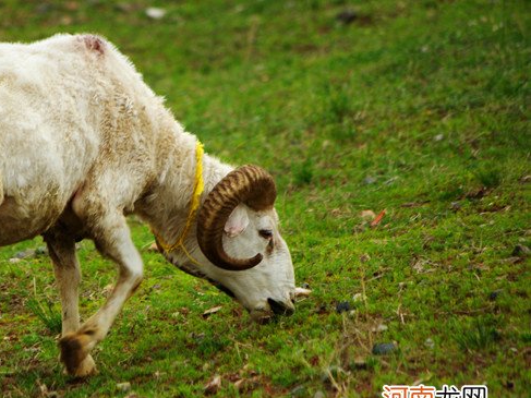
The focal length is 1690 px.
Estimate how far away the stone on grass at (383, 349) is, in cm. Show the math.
Edges: (371, 349), (397, 347)
Real span ≈ 16.9 cm
Span in pixels = √((397 − 371)² + (349 − 347)²) = 26 px
Distance = focal length × real span / span in pixels = 1690 × 16.9 / 26 = 1098.5 cm
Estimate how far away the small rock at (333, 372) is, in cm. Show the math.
Edges: (322, 375), (347, 375)
Real span ≈ 16.0 cm
Span in pixels = 347 − 322 = 25 px
Distance = focal length × real span / span in pixels = 1690 × 16.0 / 25 = 1081.6 cm
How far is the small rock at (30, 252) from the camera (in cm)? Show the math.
Edges: (13, 256), (47, 250)
Real span ≈ 38.7 cm
Span in pixels = √((47 − 13)² + (256 − 250)²) = 35 px
Distance = focal length × real span / span in pixels = 1690 × 38.7 / 35 = 1868.7 cm
